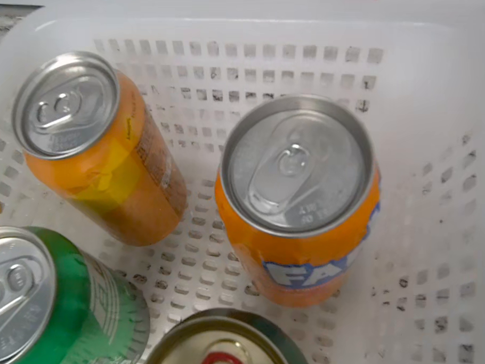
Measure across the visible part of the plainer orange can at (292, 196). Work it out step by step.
True size ≈ 5.7 cm
Endpoints: (219, 166), (369, 228)
Size in pixels = √((369 − 219)² + (228 − 166)²) = 162 px
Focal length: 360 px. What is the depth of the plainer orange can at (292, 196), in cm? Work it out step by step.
Depth = focal length × true size ÷ size in pixels = 360 × 5.7 ÷ 162 = 12.7 cm
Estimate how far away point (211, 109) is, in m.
0.23
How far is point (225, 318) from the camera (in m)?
0.12
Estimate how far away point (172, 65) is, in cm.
21.3
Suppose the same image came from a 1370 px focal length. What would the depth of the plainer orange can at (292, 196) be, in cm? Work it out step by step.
Depth = focal length × true size ÷ size in pixels = 1370 × 5.7 ÷ 162 = 48.2 cm
